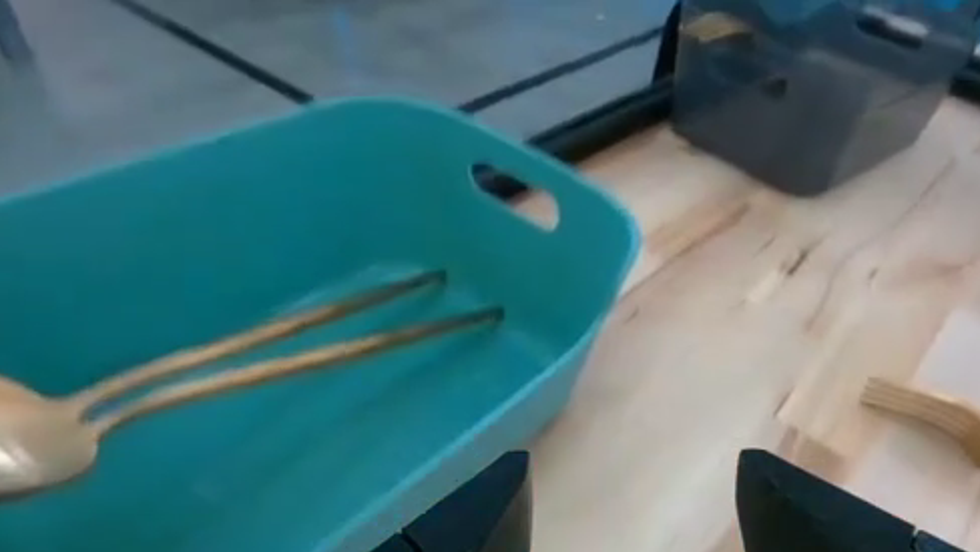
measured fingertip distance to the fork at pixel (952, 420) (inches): 8.3
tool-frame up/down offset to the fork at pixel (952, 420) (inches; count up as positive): -2.2
